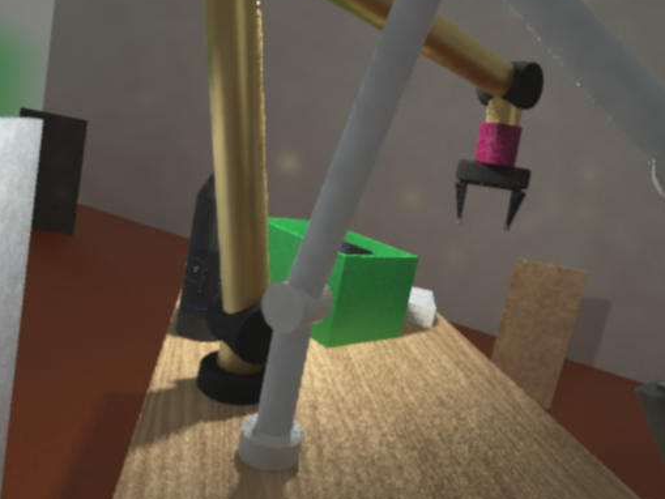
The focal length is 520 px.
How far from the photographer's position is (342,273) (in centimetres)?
91.0

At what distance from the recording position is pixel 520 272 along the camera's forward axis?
2.402 meters

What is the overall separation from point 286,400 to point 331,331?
0.370 meters

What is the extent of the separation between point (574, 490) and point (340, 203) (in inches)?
18.33

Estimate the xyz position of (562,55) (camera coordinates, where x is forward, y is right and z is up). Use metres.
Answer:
(0.390, 0.176, 0.148)

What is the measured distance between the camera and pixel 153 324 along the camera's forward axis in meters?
2.694

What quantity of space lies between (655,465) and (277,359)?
2374 mm

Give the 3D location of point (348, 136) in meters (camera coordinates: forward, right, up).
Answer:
(0.497, 0.015, 0.108)

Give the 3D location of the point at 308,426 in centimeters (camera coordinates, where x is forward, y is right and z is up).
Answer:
(67.0, -2.9, -22.3)

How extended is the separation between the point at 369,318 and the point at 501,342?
1.679 m

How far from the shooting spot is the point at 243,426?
0.582 metres

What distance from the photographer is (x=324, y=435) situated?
65.6 cm

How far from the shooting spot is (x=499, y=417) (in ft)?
2.618

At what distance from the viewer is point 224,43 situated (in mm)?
567

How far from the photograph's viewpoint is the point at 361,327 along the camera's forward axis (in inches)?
38.60

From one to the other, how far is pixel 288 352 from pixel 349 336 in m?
0.425

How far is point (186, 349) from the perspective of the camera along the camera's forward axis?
82.1 cm
